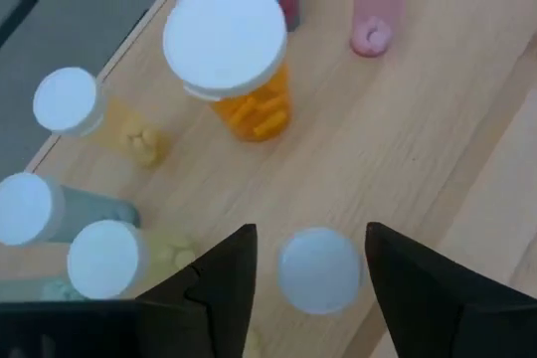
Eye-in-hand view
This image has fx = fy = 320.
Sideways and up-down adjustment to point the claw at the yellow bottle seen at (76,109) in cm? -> left 8.8, up 4.0
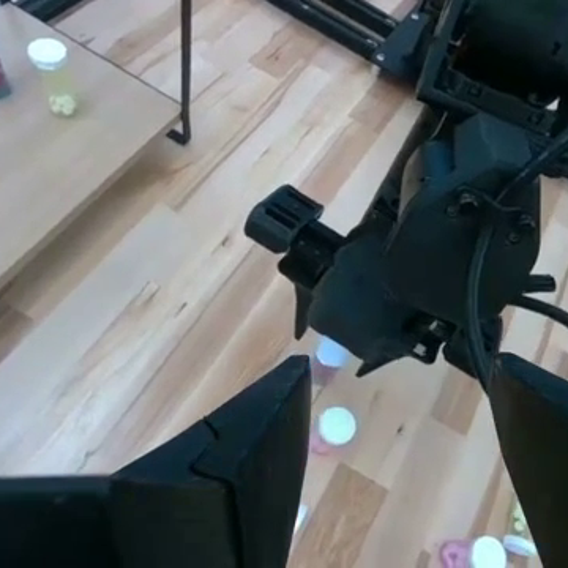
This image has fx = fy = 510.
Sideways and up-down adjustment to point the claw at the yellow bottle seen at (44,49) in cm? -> left 25.0, up 9.6
